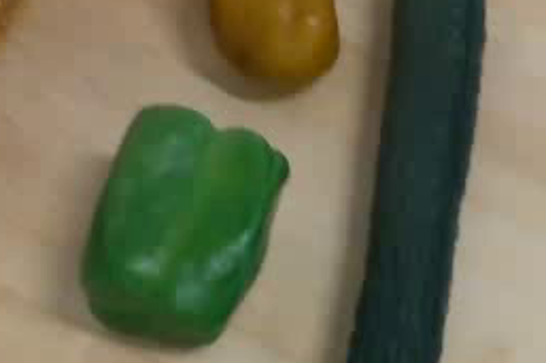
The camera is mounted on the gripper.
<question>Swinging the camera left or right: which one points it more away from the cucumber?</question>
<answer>left</answer>
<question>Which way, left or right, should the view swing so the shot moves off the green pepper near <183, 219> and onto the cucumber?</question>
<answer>right</answer>
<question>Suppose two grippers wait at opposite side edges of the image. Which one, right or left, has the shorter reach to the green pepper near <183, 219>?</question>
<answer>left</answer>
